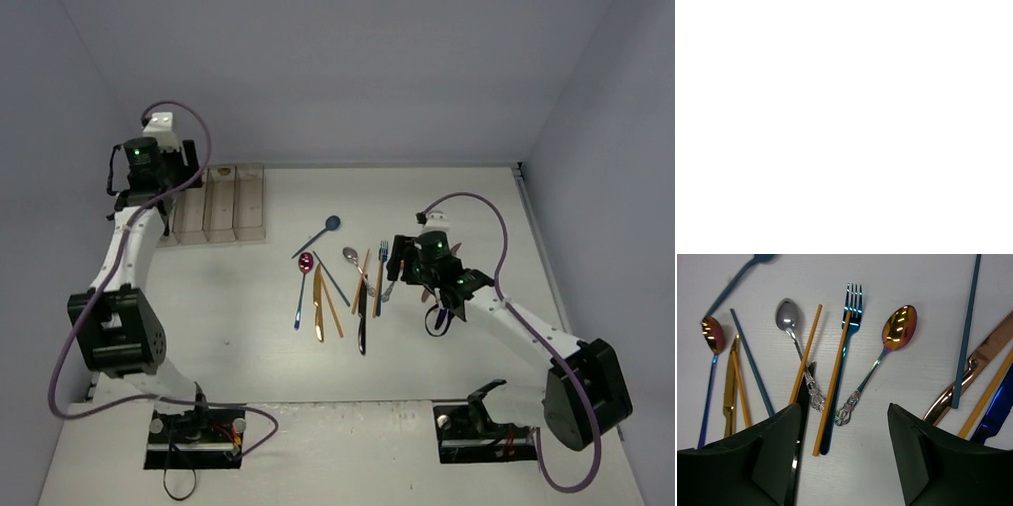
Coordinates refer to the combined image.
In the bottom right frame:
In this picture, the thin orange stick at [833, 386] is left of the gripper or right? left
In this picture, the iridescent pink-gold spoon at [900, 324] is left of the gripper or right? right
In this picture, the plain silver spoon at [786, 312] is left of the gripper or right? left
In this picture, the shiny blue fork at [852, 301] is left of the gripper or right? right
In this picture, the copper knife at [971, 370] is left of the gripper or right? right
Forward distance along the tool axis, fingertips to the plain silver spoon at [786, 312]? 0.160 meters
